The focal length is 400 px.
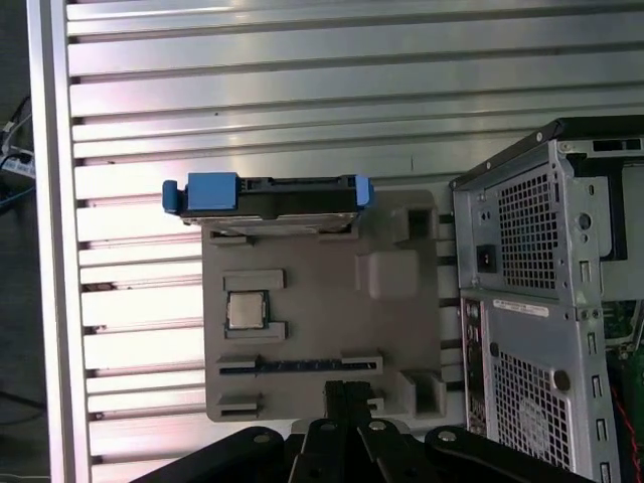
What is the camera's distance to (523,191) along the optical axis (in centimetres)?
27.9

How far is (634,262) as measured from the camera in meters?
0.224

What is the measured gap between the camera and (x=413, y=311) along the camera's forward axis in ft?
1.222

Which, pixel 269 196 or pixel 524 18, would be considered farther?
pixel 524 18

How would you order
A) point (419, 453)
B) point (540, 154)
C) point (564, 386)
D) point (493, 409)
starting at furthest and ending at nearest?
1. point (493, 409)
2. point (540, 154)
3. point (564, 386)
4. point (419, 453)

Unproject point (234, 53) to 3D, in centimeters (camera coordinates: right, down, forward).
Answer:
(-8.2, -18.7, 38.6)

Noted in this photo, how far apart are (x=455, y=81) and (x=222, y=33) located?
23.2 centimetres

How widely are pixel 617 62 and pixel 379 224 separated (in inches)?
11.49

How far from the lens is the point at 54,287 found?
1.222 feet

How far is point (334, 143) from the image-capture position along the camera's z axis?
385mm

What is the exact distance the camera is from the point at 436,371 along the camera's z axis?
371 millimetres

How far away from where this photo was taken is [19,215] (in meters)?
1.196

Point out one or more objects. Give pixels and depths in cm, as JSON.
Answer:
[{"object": "processor chip", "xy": [248, 311], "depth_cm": 35.8}, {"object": "disk", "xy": [267, 197], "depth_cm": 22.4}]

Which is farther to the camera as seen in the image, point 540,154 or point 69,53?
point 69,53

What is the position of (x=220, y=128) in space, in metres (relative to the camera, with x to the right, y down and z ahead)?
(-0.095, -0.113, 0.383)

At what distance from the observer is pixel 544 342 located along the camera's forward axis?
0.237m

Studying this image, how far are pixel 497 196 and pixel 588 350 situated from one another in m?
0.146

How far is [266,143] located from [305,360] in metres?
0.208
